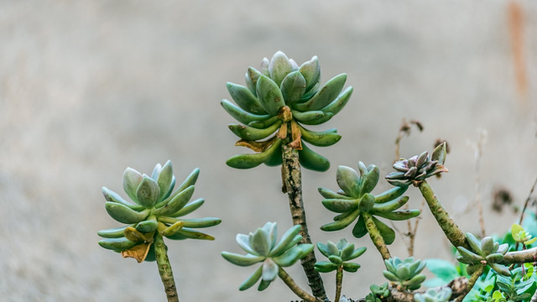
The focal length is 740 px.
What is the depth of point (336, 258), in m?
0.604
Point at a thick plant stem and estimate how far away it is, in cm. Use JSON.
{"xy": [443, 217], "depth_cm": 62.6}
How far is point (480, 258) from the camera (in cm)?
61.2
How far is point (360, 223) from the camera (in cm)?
63.9
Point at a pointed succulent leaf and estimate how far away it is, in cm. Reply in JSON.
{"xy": [125, 213], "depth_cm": 59.9}
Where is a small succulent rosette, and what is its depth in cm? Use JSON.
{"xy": [284, 111], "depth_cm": 63.2}
